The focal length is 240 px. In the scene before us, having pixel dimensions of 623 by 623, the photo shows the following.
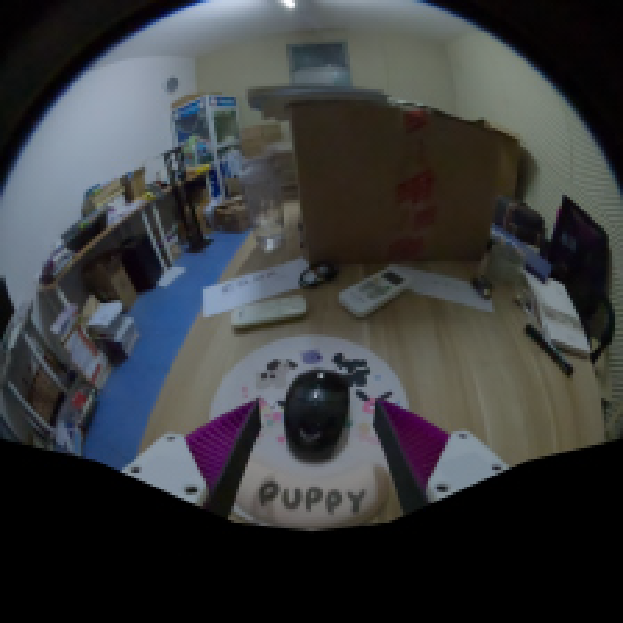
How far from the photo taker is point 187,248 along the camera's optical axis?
2338 mm

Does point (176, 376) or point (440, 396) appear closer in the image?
point (440, 396)

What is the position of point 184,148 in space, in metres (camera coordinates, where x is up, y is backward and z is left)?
(2.193, -2.383, 1.718)

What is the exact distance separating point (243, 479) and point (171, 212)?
301.3 cm

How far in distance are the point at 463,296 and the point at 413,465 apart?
0.392m

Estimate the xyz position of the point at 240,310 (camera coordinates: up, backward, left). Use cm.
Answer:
(0.1, -38.4, 11.6)

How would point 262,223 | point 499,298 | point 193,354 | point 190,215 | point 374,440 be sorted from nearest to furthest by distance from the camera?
point 374,440 → point 193,354 → point 499,298 → point 262,223 → point 190,215

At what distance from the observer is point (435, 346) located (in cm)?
31.0

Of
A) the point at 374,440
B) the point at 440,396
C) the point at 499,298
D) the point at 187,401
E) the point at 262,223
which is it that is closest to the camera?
the point at 374,440

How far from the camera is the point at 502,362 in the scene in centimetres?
26.7

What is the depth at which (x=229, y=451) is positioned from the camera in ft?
0.306

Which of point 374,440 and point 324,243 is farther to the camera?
point 324,243

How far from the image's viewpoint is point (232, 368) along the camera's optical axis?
314mm

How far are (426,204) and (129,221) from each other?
2.611 m

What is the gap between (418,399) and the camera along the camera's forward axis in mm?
255

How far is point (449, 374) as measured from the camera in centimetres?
27.4

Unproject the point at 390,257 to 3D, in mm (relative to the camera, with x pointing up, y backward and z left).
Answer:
(107, -462, -158)

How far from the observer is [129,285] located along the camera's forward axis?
1.651 m

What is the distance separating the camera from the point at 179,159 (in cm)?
182.3

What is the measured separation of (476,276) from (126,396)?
5.290 feet

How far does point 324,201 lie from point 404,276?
0.191 meters

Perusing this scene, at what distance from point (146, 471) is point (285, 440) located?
190 mm

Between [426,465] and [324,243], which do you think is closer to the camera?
[426,465]
